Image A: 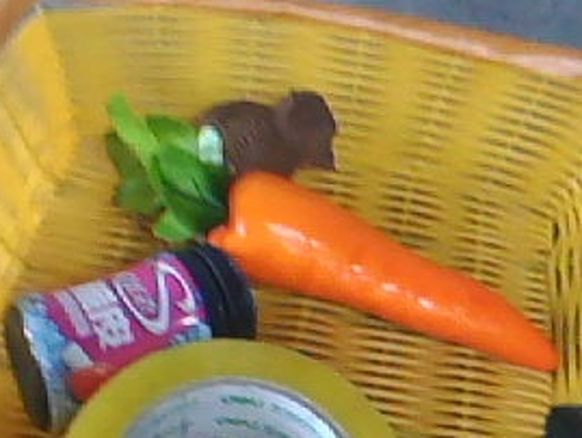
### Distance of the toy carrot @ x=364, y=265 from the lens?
16 inches.

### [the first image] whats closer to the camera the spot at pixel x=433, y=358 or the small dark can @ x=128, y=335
The small dark can @ x=128, y=335.

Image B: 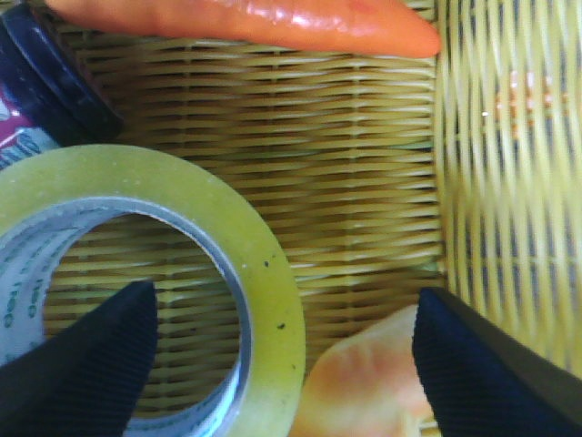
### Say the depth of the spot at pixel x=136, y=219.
7 inches.

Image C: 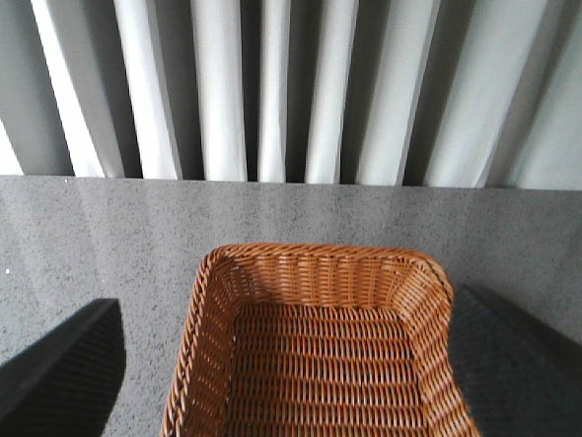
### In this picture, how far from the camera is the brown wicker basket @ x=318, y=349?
18 inches.

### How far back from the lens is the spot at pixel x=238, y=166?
27 inches.

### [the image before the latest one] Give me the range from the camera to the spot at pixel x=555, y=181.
6 inches.

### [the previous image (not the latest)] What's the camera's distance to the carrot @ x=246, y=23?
6 inches.

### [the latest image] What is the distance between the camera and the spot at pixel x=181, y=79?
25 inches.

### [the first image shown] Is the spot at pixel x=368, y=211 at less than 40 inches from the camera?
Yes.

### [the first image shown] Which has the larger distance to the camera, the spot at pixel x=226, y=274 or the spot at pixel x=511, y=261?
The spot at pixel x=511, y=261.

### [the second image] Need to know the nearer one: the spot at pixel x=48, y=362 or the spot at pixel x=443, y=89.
The spot at pixel x=48, y=362.

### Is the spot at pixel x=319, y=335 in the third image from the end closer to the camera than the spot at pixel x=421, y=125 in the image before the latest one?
No.

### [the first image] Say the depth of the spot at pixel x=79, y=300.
14 inches.

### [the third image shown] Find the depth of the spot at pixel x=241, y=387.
17 inches.

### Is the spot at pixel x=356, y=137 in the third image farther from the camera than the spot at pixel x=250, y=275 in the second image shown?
Yes.

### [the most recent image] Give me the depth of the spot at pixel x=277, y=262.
20 inches.

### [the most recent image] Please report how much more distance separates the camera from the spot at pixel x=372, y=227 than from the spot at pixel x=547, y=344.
22 inches.

